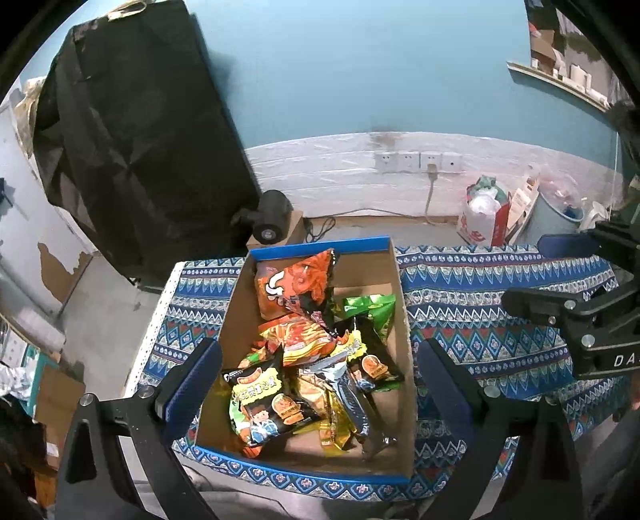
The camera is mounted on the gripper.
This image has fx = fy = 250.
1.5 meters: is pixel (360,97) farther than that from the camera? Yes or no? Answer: No.
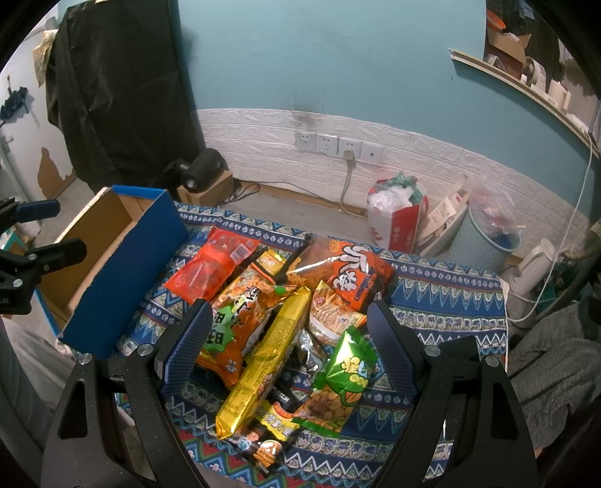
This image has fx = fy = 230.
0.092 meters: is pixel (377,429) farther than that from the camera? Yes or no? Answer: Yes.
